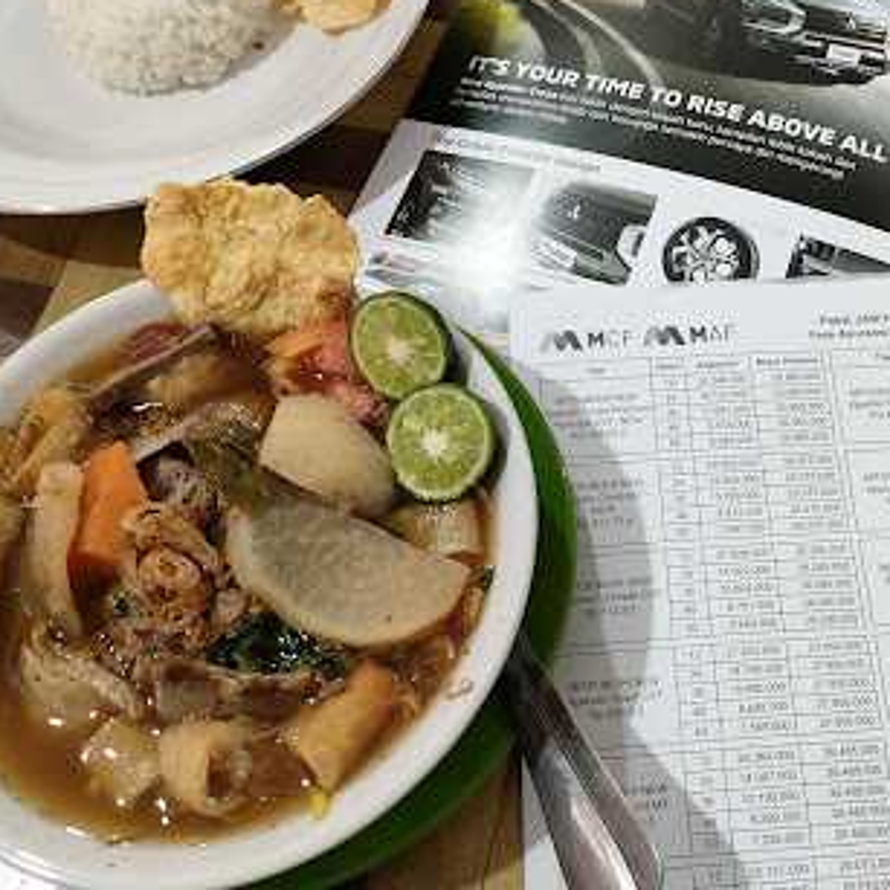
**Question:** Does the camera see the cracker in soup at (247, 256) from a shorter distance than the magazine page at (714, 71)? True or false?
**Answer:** True.

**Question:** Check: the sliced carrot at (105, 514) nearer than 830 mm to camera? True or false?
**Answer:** True.

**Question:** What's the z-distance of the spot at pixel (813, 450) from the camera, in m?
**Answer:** Estimated at 0.550 m.

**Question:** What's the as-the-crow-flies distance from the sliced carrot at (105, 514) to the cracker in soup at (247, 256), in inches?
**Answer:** Looks like 2.9 in.

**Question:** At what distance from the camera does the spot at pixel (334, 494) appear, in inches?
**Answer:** Its depth is about 19.6 in.

